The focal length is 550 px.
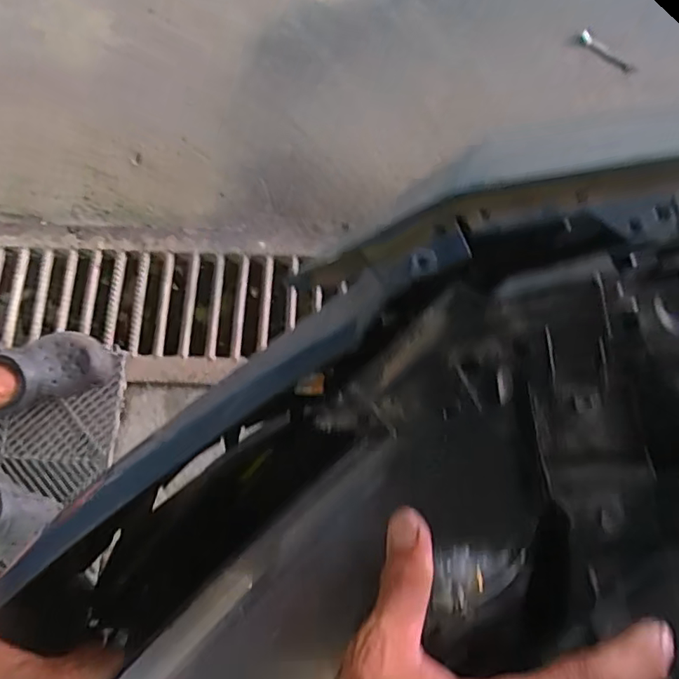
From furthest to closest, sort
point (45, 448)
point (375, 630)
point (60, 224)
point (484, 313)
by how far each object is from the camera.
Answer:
point (60, 224), point (45, 448), point (484, 313), point (375, 630)

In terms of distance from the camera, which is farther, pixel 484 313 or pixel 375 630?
pixel 484 313

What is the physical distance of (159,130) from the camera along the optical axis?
1.148 metres

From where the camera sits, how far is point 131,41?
1.181 metres

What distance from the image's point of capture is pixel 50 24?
1252mm

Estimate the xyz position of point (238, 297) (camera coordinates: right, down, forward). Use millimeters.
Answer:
(-219, -92, 1198)

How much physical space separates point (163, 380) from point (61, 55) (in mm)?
824

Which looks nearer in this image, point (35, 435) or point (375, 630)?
point (375, 630)

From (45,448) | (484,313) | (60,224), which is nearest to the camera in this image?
(484,313)

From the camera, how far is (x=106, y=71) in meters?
1.177

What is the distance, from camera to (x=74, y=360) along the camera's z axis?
96.3cm

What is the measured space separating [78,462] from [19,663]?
70.0 cm

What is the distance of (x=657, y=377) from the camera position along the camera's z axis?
290 mm

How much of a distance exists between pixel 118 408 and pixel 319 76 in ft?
2.867

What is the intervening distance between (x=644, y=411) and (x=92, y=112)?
1.250 metres

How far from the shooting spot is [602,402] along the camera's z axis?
28.9cm

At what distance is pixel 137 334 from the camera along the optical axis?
46.78 inches

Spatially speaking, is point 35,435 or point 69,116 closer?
point 35,435

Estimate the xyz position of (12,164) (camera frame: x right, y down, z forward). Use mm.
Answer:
(-698, -373, 1174)

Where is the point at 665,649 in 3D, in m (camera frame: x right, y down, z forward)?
(0.143, 0.136, 0.241)

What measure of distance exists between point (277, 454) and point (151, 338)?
67.9 cm

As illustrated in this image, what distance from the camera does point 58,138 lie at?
3.890 feet

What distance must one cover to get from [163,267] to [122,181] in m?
0.195
